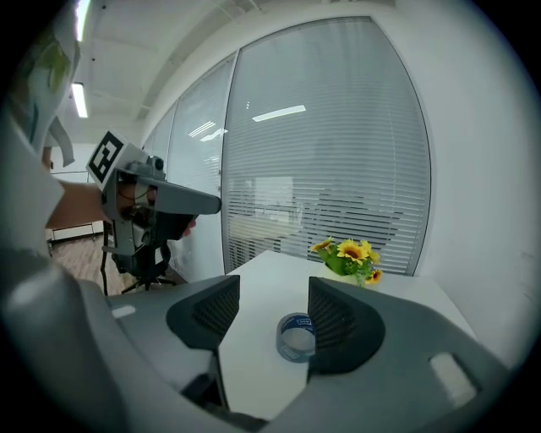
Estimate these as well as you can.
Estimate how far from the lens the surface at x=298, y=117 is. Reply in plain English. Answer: I'd say 54.0 cm.
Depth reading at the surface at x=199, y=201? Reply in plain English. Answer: 14.1 cm or so.
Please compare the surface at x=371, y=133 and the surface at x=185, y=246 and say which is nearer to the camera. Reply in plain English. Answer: The surface at x=371, y=133 is nearer the lens.
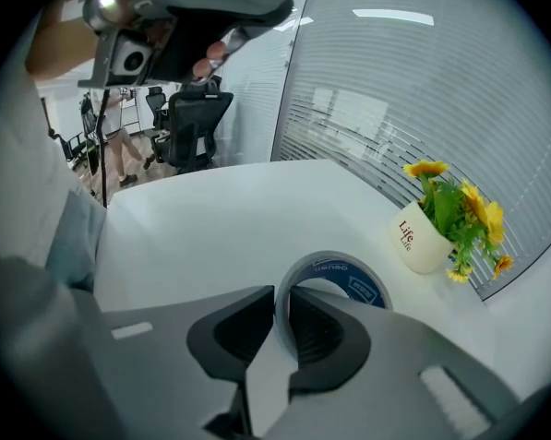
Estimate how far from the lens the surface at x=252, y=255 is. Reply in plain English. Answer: I'd say 16.2 cm.
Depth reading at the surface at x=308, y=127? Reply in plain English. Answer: 52.8 cm or so.
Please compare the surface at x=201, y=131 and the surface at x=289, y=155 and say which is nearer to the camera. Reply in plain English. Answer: The surface at x=289, y=155 is nearer the lens.
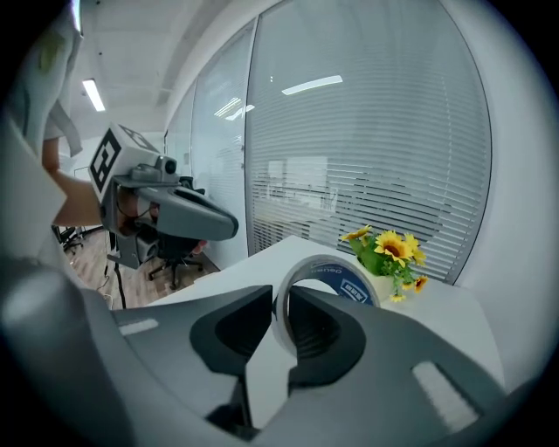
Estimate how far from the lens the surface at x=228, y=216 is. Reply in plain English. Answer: I'd say 13.6 cm.
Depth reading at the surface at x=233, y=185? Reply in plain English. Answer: 87.8 cm or so.
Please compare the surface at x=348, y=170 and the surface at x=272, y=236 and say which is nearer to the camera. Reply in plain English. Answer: The surface at x=348, y=170 is nearer the lens.
